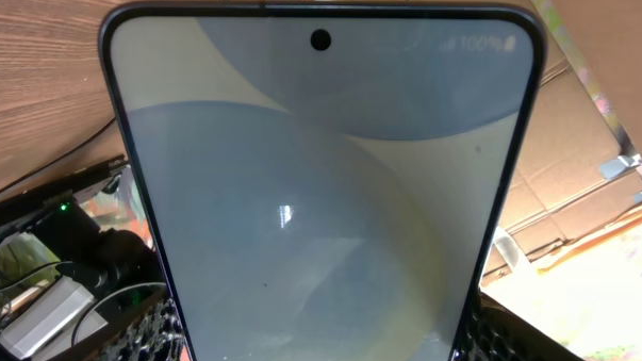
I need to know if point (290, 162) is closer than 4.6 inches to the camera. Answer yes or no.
Yes.
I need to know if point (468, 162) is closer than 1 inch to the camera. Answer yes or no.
No.
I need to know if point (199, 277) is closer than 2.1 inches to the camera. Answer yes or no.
No.
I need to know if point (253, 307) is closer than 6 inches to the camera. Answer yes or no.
Yes.
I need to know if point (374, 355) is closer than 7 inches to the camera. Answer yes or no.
Yes.
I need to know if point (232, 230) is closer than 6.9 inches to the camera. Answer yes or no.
Yes.
